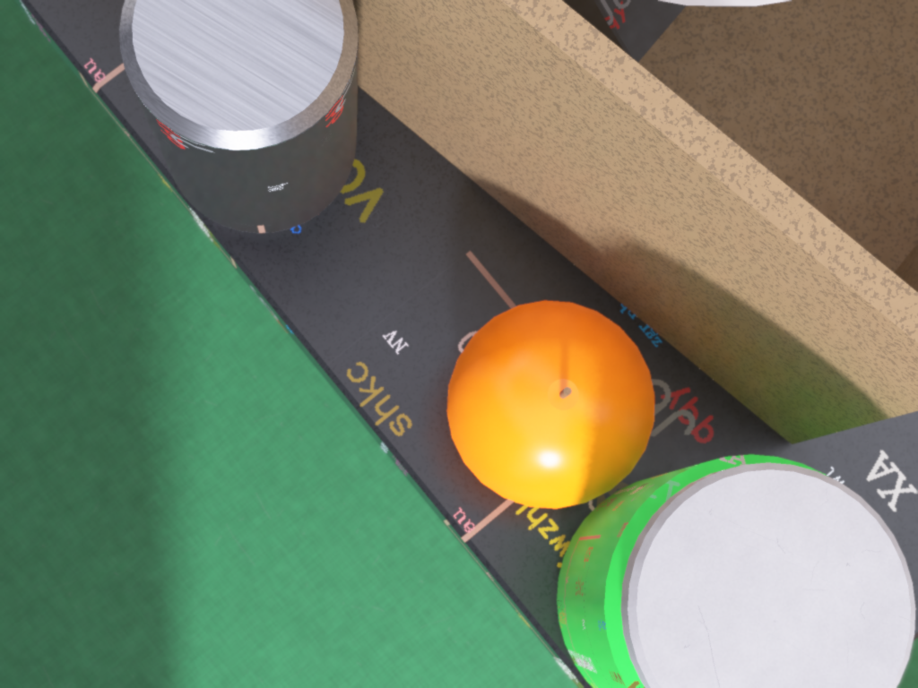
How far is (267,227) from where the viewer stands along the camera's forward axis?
0.549 m

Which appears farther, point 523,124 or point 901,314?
point 523,124

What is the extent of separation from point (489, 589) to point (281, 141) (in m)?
0.932

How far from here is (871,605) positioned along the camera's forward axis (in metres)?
0.431

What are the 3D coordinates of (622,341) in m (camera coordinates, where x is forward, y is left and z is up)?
(0.515, -0.052, 0.001)

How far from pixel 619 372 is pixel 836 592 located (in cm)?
10.7

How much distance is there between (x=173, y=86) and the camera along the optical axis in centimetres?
44.3

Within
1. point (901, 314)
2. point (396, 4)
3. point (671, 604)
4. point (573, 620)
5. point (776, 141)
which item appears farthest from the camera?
point (776, 141)

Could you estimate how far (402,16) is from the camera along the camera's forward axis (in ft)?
1.542

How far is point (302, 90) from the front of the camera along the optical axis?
0.445m

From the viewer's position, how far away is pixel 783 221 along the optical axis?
15.74 inches

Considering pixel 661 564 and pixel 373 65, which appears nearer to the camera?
pixel 661 564

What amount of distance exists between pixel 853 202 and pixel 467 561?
2.657ft

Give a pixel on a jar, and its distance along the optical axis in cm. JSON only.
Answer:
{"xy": [737, 583], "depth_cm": 42.9}

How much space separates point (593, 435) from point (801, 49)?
0.177m

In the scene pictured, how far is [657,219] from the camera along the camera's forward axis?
0.460m

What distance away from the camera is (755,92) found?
1.898ft

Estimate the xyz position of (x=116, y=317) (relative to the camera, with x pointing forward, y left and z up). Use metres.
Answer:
(1.348, 0.285, 0.022)
